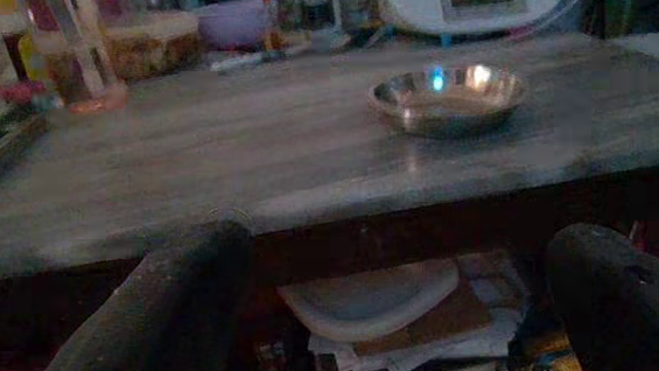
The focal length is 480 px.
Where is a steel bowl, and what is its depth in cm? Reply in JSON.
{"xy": [443, 103], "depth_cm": 45.5}
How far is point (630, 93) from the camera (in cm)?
45.9
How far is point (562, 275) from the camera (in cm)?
9.4
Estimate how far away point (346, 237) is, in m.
0.350
